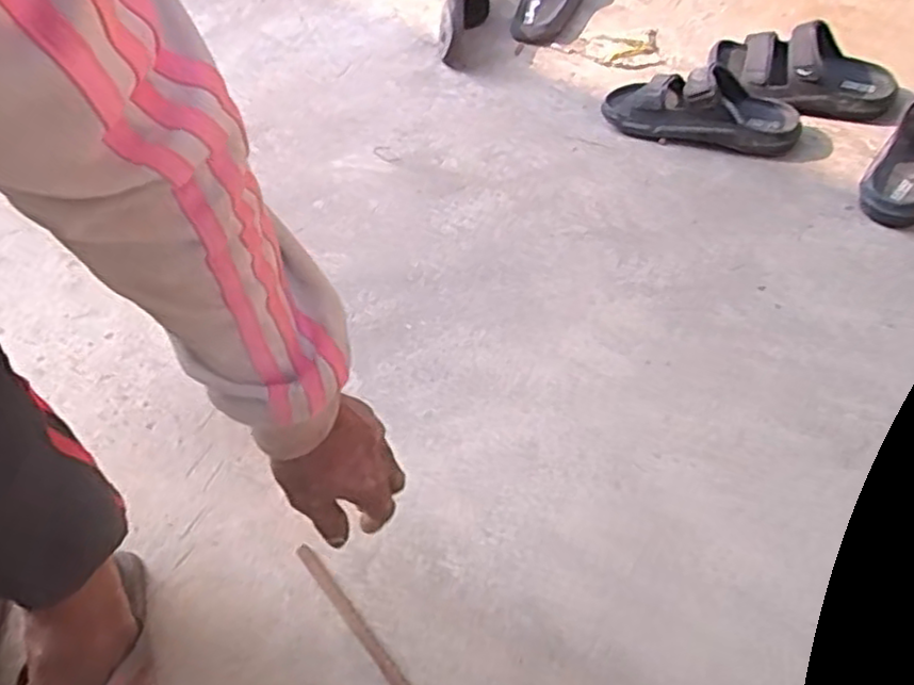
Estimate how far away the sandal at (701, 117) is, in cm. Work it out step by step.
Edge pixels: (604, 98), (802, 127)
Real size ≈ 28.4 cm
Size in pixels = √((802 − 604)² + (127 − 98)²) = 200 px
Focal length ≈ 730 px
Distance = focal length × real size ÷ size in pixels = 730 × 28.4 ÷ 200 = 103.7 cm
